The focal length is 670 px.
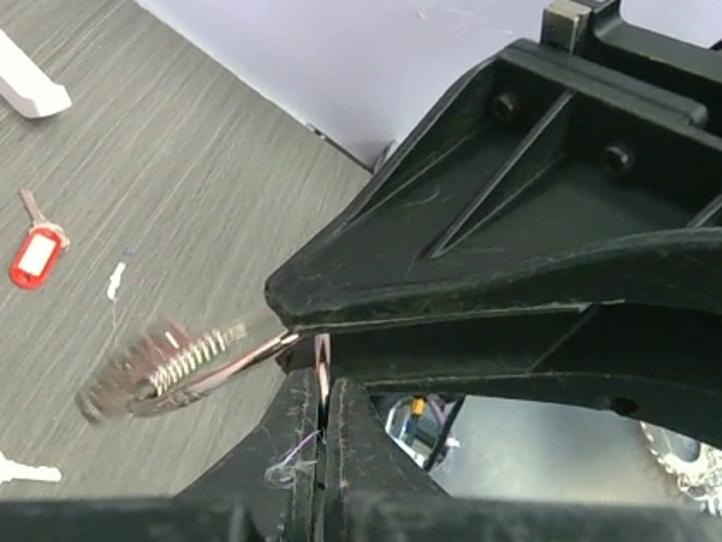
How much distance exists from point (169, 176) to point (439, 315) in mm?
467

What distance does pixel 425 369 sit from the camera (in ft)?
0.518

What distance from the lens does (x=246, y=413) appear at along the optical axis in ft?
1.603

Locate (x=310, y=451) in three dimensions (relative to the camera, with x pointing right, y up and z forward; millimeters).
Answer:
(-7, -26, 97)

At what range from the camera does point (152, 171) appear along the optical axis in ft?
1.814

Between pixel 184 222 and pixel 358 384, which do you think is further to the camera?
pixel 184 222

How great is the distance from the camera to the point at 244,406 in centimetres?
49.0

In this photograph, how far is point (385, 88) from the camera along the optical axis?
0.718m

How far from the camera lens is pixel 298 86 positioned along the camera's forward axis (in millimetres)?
724

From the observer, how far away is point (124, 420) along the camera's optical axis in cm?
43.4

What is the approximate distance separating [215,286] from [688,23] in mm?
472

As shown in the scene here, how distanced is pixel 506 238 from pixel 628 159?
0.100ft

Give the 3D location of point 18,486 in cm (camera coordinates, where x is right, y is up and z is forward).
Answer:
(-20.2, -12.6, 37.8)

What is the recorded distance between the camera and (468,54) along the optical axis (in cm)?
67.5

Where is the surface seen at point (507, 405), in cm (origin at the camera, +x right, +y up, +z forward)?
(14.2, -13.0, 65.3)

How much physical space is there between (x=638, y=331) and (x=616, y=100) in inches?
2.14

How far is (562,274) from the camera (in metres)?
0.129

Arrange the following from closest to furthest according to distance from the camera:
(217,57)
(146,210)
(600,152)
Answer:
(600,152) < (146,210) < (217,57)

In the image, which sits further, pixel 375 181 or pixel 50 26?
pixel 50 26

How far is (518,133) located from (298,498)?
109mm

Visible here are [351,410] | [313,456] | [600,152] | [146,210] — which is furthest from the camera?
[146,210]

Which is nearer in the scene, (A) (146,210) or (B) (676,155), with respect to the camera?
(B) (676,155)

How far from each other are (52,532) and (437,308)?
4.28 inches
